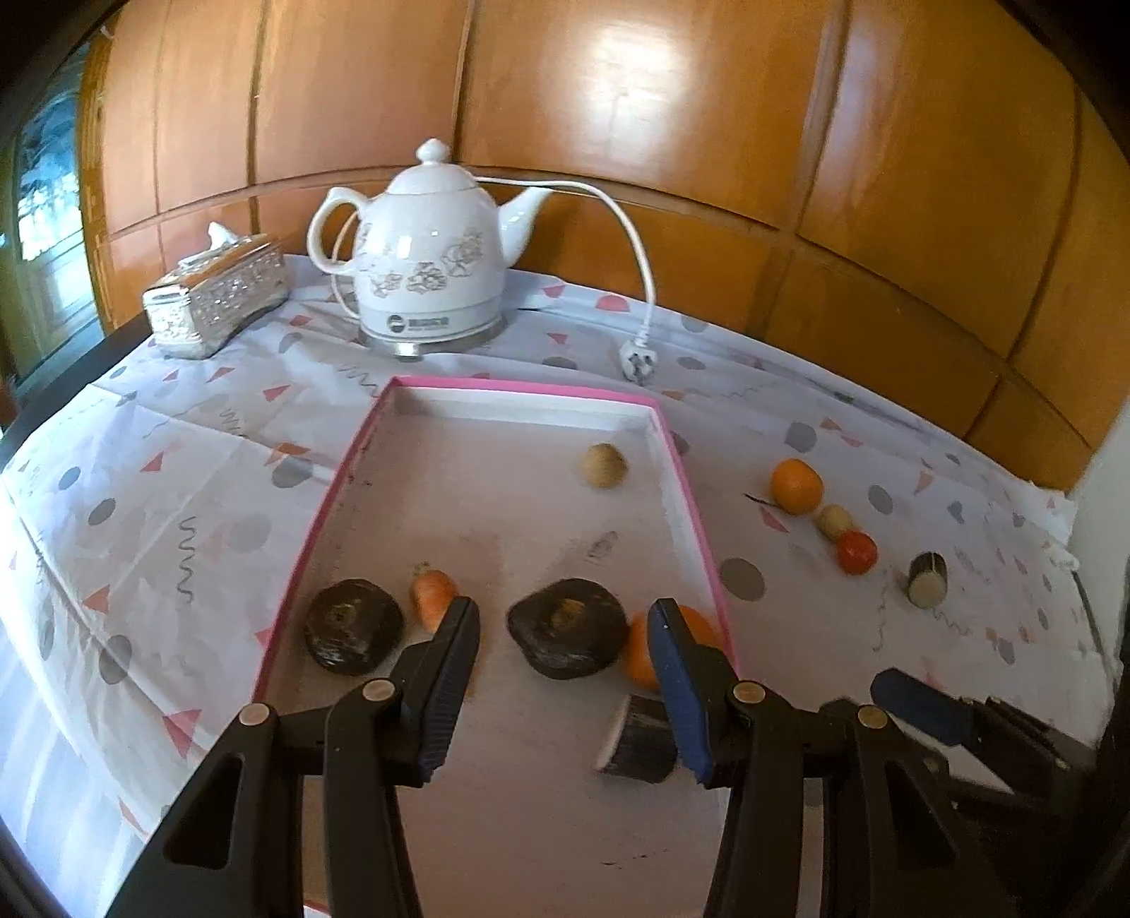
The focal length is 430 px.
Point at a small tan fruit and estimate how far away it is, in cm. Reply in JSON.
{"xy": [604, 465], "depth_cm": 26.0}
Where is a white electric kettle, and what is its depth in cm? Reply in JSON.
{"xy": [423, 260], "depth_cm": 30.6}
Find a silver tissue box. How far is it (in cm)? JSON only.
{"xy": [215, 297], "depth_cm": 32.5}
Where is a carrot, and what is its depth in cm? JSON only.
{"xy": [433, 595], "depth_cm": 17.4}
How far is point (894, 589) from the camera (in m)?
0.246
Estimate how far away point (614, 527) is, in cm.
24.2
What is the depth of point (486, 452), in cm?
27.3
